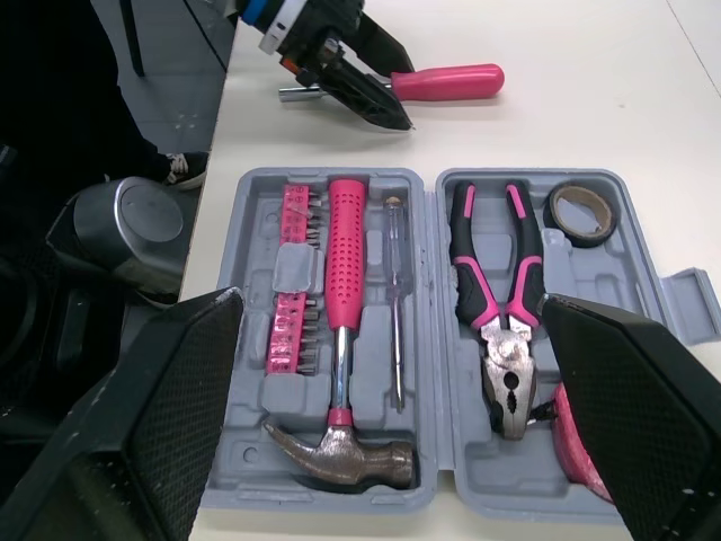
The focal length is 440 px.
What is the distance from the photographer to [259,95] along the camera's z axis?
0.35 meters

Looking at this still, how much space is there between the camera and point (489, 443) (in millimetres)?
209

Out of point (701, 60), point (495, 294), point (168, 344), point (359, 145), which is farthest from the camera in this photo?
point (701, 60)

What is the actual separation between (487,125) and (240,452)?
274 mm

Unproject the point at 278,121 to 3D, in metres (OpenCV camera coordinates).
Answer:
(-0.064, -0.116, 0.334)

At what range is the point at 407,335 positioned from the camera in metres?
0.23

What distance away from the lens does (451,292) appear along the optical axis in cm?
24.0

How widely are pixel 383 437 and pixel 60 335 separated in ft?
0.74

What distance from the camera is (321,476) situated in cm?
19.9

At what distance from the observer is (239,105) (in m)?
0.34

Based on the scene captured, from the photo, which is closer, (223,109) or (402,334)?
(402,334)

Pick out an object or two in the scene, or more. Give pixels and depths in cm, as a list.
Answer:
- hammer (338, 372): 22.3 cm

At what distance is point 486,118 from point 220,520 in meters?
0.31

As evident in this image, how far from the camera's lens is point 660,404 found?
0.06 metres

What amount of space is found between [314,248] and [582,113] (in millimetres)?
234

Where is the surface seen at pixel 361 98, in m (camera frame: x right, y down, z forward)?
(-0.001, -0.118, 0.296)

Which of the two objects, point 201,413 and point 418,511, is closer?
point 201,413

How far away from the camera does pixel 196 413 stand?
72 mm
